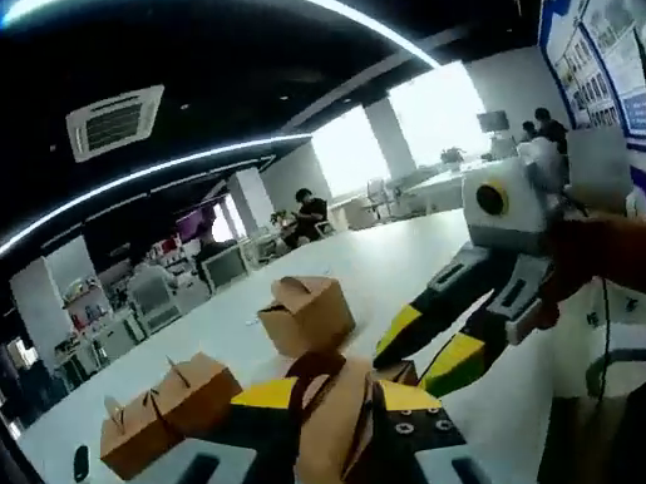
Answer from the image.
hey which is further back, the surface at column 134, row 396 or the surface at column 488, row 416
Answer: The surface at column 134, row 396 lies farther out.
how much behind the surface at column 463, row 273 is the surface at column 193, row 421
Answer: 0.028 m, approximately.
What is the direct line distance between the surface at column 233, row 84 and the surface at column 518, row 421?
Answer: I get 3.347 m.
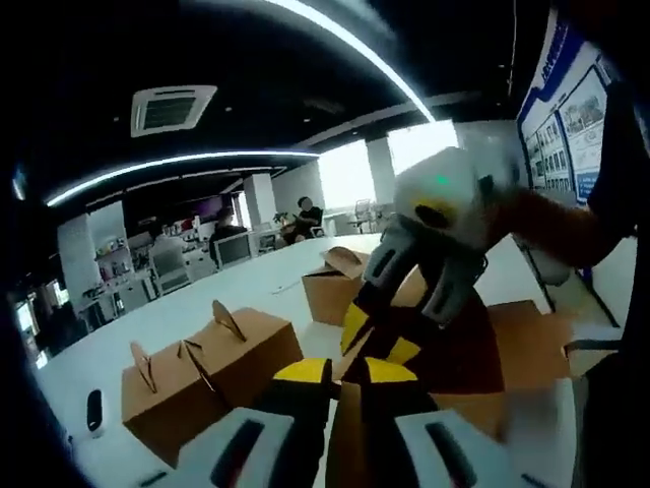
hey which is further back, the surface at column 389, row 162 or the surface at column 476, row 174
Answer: The surface at column 389, row 162 lies farther out.
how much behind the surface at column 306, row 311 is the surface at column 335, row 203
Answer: 4.690 m, approximately.
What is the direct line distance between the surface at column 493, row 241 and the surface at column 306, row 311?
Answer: I get 0.344 m.
